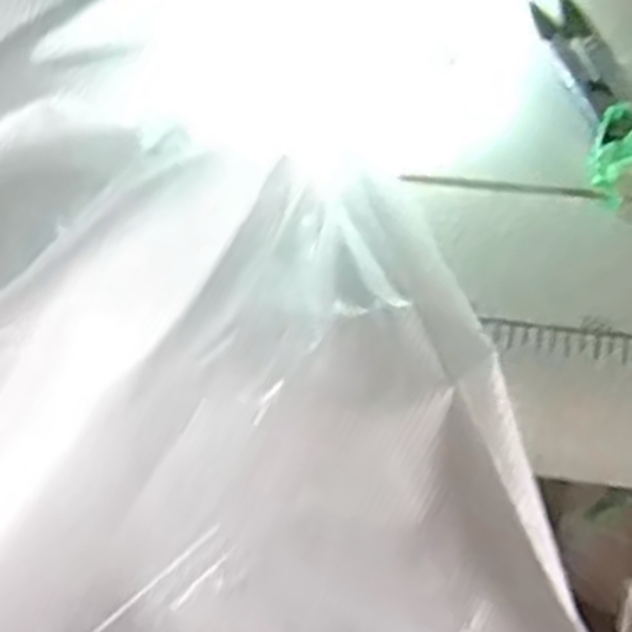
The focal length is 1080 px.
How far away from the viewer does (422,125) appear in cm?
44.3

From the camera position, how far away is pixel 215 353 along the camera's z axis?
0.358 m

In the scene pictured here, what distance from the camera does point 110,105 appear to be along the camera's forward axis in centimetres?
41.7

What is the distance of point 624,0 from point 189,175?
229 mm

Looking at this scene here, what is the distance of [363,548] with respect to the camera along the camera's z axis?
378 mm

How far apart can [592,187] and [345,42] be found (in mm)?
121

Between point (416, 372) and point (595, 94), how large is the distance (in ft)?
0.520

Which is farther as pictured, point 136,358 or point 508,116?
point 508,116

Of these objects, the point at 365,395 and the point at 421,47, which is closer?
the point at 365,395

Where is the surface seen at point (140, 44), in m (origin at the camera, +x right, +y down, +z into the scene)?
(-0.069, -0.106, 0.431)

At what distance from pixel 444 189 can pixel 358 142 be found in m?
0.040

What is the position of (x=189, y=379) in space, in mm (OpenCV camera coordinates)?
(-41, 21, 350)

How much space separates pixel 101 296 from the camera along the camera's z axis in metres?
0.338

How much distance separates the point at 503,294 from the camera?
1.298 feet

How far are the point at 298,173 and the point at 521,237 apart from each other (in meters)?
0.088

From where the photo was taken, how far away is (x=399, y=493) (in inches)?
14.89

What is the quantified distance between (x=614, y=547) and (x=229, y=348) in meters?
0.283

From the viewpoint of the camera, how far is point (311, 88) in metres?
0.444

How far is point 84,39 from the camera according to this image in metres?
0.423

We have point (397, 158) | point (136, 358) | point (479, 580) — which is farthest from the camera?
point (397, 158)

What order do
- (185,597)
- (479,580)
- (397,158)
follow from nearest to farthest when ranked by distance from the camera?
(185,597), (479,580), (397,158)

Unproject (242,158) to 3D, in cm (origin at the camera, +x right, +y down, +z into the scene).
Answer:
(-2.7, -5.7, 39.6)

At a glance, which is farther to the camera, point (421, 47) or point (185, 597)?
point (421, 47)
